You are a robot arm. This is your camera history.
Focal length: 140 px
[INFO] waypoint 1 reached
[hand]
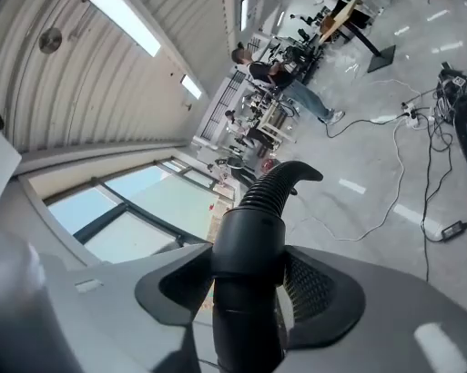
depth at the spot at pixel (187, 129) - 15.0 ft
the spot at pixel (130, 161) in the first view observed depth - 7.2 ft
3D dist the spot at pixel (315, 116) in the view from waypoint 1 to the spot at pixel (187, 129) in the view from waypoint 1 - 13.5 ft
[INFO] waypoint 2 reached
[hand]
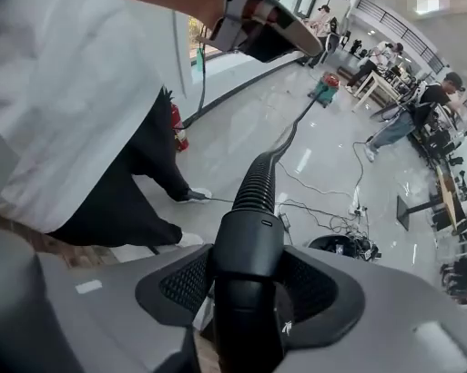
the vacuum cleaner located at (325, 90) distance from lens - 4.6 ft
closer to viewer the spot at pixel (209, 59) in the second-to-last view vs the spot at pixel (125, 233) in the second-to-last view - the spot at pixel (125, 233) in the second-to-last view
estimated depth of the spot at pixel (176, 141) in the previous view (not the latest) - 13.7 ft
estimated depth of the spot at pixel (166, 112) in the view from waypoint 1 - 9.4 ft
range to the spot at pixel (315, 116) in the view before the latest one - 6.5 ft
